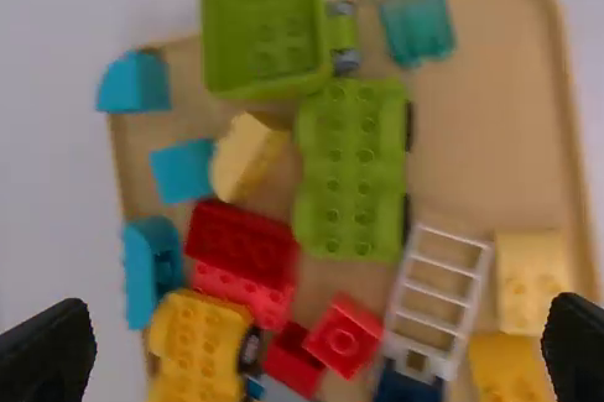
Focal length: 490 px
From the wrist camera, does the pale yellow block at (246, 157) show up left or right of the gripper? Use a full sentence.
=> The pale yellow block at (246, 157) lies to the gripper's left.
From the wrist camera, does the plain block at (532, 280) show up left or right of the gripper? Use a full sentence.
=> The plain block at (532, 280) lies to the gripper's right.
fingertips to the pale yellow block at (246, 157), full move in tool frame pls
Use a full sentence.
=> The TCP reaches the pale yellow block at (246, 157) after a tool-frame translation of 3.8 cm to the left, 4.6 cm down and 16.0 cm forward.
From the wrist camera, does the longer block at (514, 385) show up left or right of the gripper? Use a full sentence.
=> The longer block at (514, 385) lies to the gripper's right.
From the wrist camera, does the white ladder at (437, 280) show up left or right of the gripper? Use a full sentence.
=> The white ladder at (437, 280) lies to the gripper's right.
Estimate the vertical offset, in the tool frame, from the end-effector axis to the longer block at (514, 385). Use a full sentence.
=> For the arm to point straight at the longer block at (514, 385), its up/down shift in the gripper's own frame is 13.9 cm down.
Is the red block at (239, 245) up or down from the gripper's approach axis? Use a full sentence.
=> In the end effector's frame, the vertical direction toward the red block at (239, 245) is down.
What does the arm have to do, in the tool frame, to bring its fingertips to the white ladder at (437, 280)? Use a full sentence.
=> The fingertips will meet the white ladder at (437, 280) after a gripper-frame move of 6.4 cm to the right, 10.5 cm down and 13.1 cm forward.
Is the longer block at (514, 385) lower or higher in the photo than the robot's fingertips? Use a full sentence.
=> The longer block at (514, 385) is lower in the photo.
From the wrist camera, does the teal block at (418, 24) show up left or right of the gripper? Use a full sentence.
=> The teal block at (418, 24) lies to the gripper's right.
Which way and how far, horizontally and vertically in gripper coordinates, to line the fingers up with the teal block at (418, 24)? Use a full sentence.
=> The alignment correction needed for the teal block at (418, 24) in the gripper's frame is 5.1 cm to the right and 2.1 cm up.
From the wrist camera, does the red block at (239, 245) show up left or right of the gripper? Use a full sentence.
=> The red block at (239, 245) lies to the gripper's left.
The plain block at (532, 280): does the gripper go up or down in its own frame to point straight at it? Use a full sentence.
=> In the gripper's own frame, pointing straight at the plain block at (532, 280) requires the gripper to move down.
